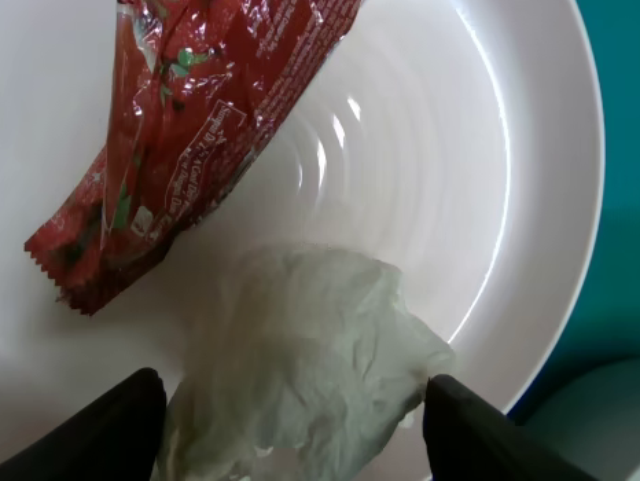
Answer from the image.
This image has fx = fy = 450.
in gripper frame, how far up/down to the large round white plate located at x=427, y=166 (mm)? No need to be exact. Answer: up: 34
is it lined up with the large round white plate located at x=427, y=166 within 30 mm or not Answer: No
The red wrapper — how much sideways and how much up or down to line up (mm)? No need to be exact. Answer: left: 15 and up: 66
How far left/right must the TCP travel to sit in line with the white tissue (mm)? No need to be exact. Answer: right: 5
